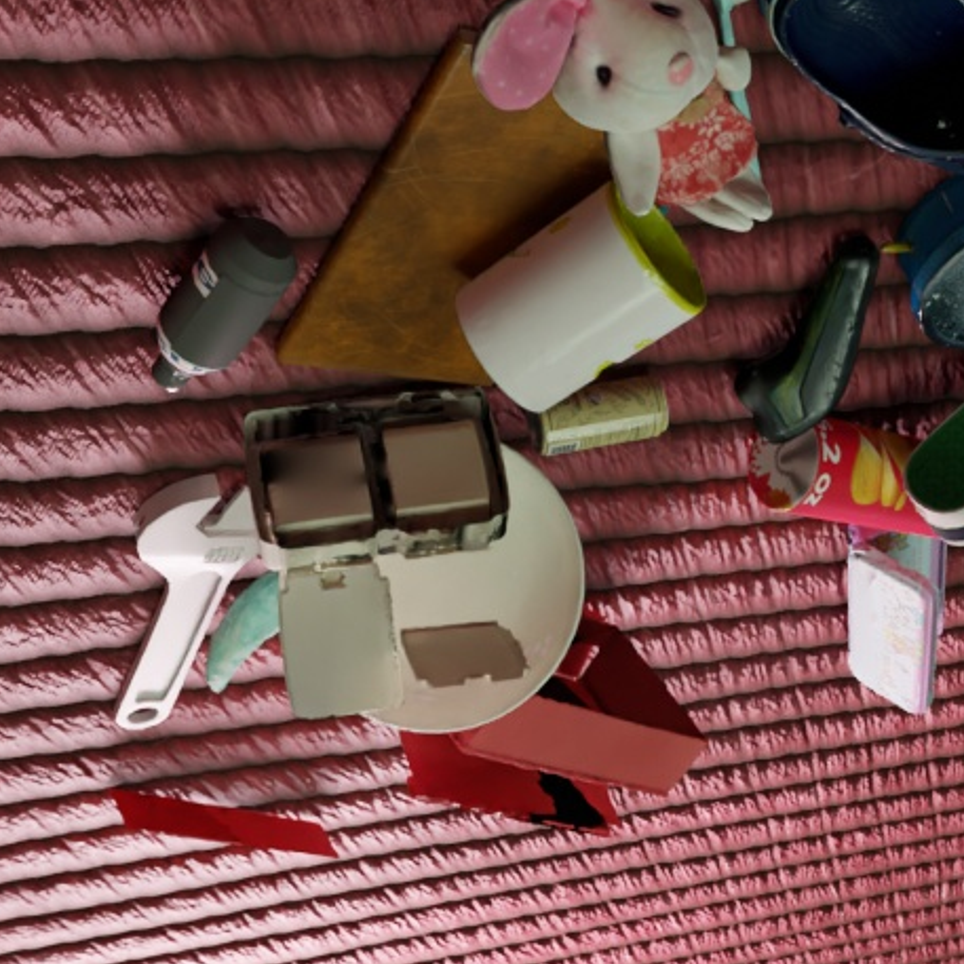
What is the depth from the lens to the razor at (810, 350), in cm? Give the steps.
Edges: (881, 251), (752, 419)
Actual size across the view: about 12.9 cm
Size in the image = sqrt((881 - 752)^2 + (419 - 251)^2) = 212 px
Focal length: about 1940 px
Depth = focal length * actual size / size in the image = 1940 * 12.9 / 212 = 118.0 cm
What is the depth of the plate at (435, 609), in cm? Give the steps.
Edges: (283, 590), (585, 590)
Actual size across the view: about 18.1 cm
Size in the image = 585 - 283 = 302 px
Depth = focal length * actual size / size in the image = 1940 * 18.1 / 302 = 116.3 cm
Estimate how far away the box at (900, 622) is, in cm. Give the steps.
Edges: (919, 534), (906, 712)
Actual size across the view: about 13.6 cm
Size in the image = sqrt((919 - 906)^2 + (712 - 534)^2) = 178 px
Depth = focal length * actual size / size in the image = 1940 * 13.6 / 178 = 148.2 cm
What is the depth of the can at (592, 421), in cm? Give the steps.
Edges: (533, 426), (669, 403)
Actual size across the view: about 8.4 cm
Size in the image = sqrt((669 - 533)^2 + (426 - 403)^2) = 138 px
Depth = focal length * actual size / size in the image = 1940 * 8.4 / 138 = 118.1 cm
